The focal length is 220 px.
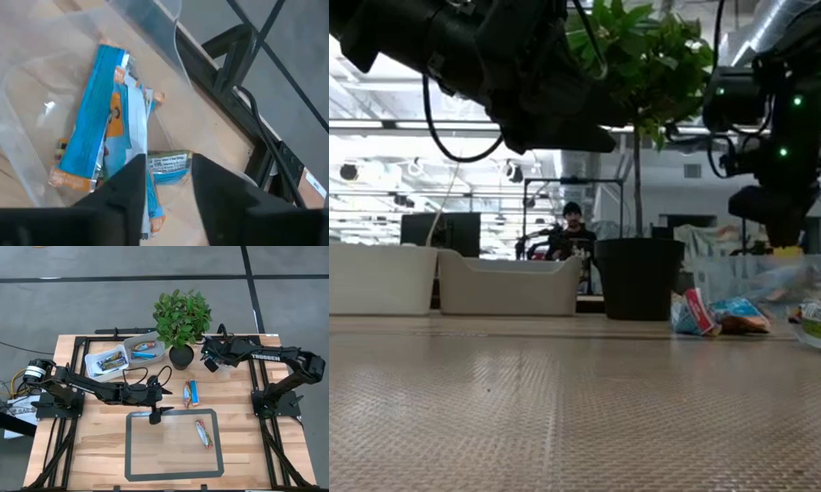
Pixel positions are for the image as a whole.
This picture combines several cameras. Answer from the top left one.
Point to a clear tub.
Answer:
[10, 137]

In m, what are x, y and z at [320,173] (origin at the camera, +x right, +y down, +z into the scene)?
(1.419, 0.461, 2.121)

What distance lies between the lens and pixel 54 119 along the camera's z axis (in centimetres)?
17.9

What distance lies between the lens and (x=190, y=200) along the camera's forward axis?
244 mm

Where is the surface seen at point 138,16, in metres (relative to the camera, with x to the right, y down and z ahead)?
(-0.027, -0.111, 0.231)

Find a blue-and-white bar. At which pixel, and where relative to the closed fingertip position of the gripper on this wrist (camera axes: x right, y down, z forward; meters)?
(133, 137), offset (-0.024, -0.010, 0.039)

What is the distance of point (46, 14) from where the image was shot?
0.602ft

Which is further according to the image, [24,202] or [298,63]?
[298,63]

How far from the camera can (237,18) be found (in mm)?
1708

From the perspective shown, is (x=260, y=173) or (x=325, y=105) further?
(x=325, y=105)

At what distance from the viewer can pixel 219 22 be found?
1.596 metres

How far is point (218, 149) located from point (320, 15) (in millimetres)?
2889

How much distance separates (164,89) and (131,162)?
0.157 metres

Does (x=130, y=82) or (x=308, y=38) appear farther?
(x=308, y=38)

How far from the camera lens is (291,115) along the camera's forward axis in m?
1.965

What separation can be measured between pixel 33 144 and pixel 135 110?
0.293 feet

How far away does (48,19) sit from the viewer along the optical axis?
184 millimetres

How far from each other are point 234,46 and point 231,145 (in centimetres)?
11.9

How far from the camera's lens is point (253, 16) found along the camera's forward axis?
5.978 ft
